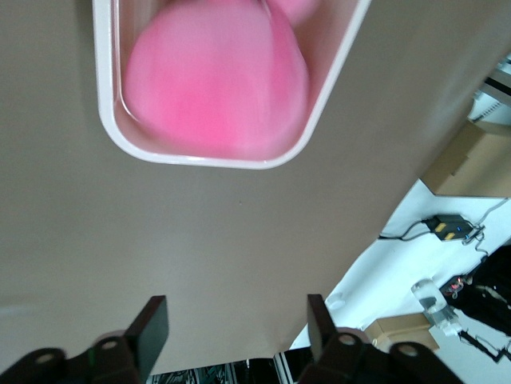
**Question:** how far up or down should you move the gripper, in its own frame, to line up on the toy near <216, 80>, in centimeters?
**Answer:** 16.0 cm up

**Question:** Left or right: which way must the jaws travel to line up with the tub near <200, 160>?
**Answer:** Left

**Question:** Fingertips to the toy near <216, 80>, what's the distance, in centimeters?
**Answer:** 24.7 cm

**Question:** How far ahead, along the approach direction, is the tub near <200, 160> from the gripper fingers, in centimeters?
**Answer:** 20.3 cm

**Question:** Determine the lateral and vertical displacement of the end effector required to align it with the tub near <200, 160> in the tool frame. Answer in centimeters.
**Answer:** 5.2 cm to the left and 7.5 cm up

